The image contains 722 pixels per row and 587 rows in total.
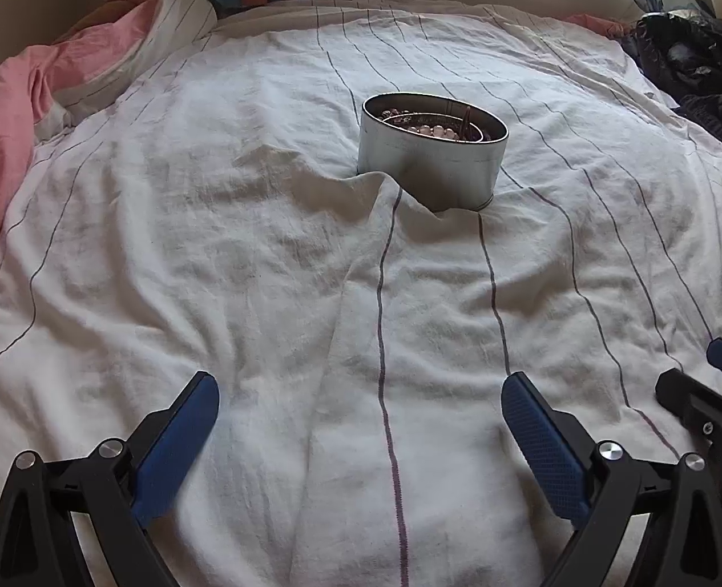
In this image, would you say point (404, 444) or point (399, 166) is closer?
point (404, 444)

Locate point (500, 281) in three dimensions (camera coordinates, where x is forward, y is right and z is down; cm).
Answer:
(15.4, 6.5, -0.5)

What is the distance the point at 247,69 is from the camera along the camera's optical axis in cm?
39.1

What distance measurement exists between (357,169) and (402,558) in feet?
0.675

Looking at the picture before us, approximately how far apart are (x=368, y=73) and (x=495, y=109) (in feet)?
0.574

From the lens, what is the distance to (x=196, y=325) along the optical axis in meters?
0.133

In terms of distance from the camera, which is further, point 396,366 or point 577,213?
point 577,213

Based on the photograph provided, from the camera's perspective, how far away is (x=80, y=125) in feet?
0.949

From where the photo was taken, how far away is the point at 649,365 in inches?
5.06

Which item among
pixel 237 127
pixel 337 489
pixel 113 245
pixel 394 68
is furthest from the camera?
pixel 394 68

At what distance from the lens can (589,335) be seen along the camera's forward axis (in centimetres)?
14.0

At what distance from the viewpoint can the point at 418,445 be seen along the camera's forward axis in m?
0.104

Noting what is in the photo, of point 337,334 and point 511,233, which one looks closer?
point 337,334

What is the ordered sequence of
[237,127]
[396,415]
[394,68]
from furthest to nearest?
[394,68]
[237,127]
[396,415]

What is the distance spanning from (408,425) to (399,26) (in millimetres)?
731

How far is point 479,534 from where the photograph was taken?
7.6cm

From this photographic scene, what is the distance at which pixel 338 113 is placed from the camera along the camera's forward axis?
0.862ft

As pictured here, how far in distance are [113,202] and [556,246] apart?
257 millimetres

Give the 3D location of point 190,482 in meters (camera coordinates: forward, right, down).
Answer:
(0.083, -0.049, 0.055)

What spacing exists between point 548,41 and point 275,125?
0.724 meters

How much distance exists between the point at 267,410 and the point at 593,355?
0.139 meters

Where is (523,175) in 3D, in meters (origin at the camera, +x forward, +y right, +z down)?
(0.228, 0.119, -0.085)

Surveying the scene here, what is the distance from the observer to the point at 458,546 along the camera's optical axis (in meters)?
0.073
